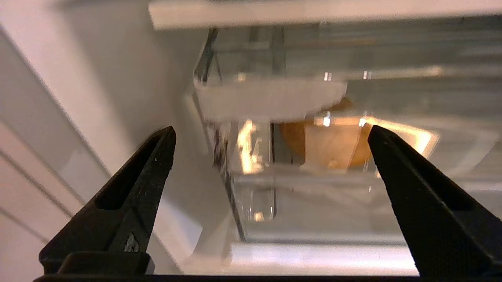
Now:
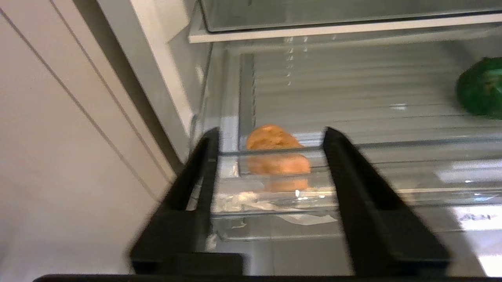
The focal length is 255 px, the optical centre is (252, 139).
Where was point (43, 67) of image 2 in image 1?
out of view
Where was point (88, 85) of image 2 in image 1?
out of view
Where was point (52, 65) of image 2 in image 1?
out of view
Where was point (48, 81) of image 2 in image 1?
out of view
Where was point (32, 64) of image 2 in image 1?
out of view
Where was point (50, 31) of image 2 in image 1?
out of view
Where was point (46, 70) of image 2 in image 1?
out of view
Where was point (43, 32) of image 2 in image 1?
out of view
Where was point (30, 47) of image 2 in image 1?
out of view
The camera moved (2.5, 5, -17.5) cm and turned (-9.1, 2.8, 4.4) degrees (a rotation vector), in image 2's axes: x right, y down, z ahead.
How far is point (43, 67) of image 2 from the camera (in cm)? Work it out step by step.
In image 1: out of view, so can't triangulate
Estimated depth ≈ 27.6 cm
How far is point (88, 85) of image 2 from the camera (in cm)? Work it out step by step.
In image 1: out of view, so can't triangulate
Estimated depth ≈ 29.9 cm
